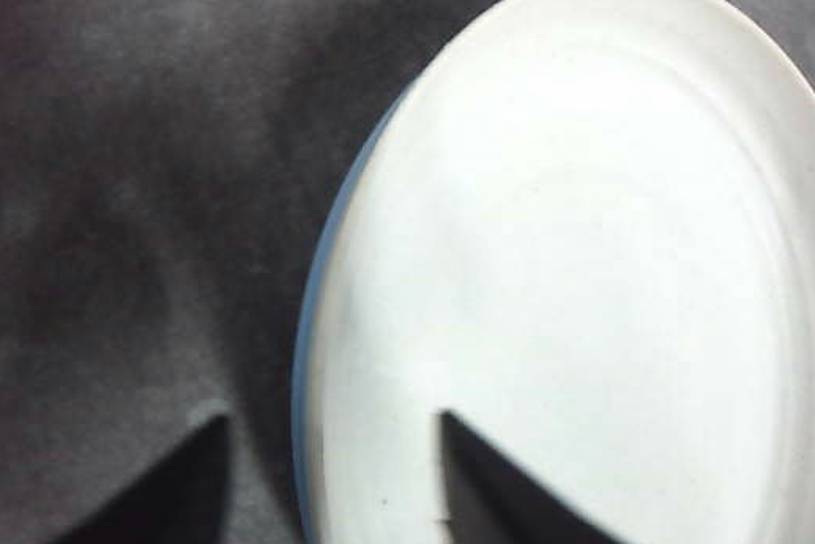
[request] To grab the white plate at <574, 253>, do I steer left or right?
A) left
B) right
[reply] B)
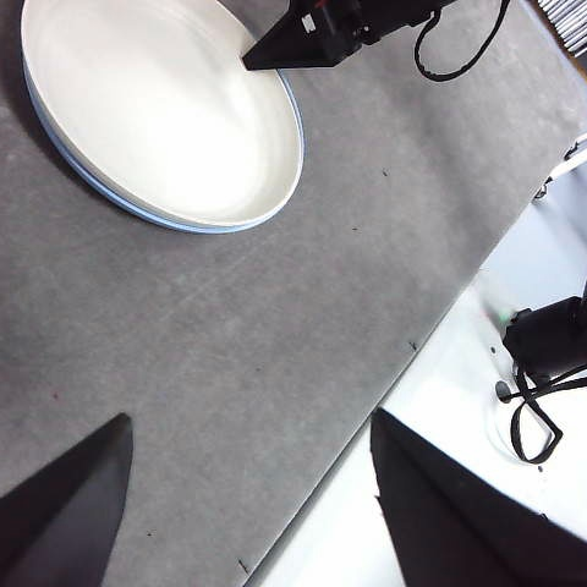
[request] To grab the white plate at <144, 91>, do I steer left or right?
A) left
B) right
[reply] A)
